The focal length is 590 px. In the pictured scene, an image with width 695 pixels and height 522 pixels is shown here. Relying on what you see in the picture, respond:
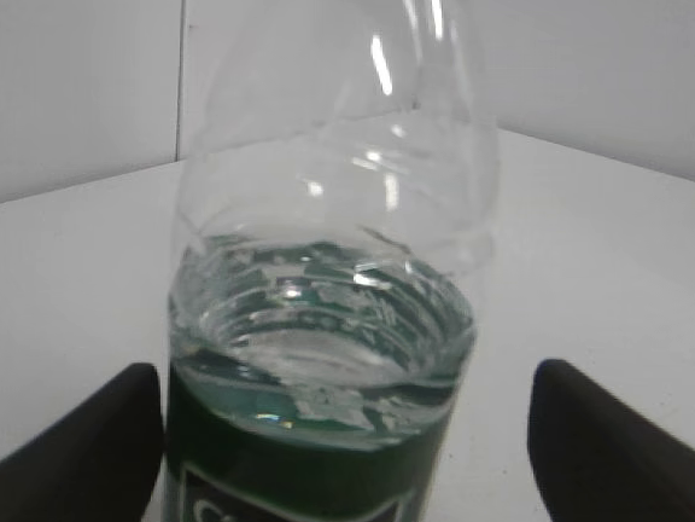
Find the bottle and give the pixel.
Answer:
(323, 323)

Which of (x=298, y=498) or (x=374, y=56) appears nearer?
(x=298, y=498)

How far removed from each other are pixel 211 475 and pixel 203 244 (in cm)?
22.5

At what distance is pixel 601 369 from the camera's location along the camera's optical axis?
27.4cm

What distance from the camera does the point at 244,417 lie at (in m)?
0.10

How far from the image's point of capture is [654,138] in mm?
593

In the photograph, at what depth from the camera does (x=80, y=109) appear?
13.71 inches

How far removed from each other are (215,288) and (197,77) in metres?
0.20

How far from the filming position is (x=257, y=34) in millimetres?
447

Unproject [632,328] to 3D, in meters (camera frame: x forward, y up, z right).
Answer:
(0.312, -0.034, 0.146)

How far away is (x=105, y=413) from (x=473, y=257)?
29.0 centimetres

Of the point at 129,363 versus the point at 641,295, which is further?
the point at 641,295

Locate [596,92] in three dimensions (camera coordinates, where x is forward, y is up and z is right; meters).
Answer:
(0.606, 0.171, 0.253)

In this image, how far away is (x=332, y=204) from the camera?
0.40 m

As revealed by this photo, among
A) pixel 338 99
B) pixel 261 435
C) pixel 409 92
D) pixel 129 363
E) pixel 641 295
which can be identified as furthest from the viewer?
pixel 409 92

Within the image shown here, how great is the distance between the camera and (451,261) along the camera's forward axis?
35.1cm

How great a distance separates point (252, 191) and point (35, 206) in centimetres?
13.0

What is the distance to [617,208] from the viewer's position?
478 millimetres
